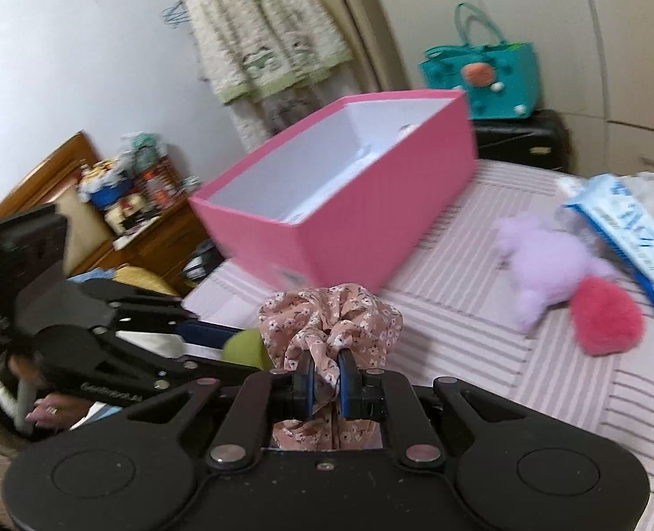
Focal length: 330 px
Between the surface at 237,48 and the pink floral scrunchie at 330,321, the one more in the foreground is the pink floral scrunchie at 330,321.
The camera is separated from the surface at 208,290 by 0.389 m.
The estimated depth of the surface at 328,421 from the camera is 0.121 m.
The distance separating the surface at 237,48 and the pink floral scrunchie at 330,321 is roughly 1.149 m.
Straight-line distance, the surface at 146,129 to the surface at 370,130: 1.345 m.
The image puts the surface at 146,129 at a depth of 1.321 m.
For the surface at 569,386 versus the surface at 370,130, closer to the camera is the surface at 569,386.
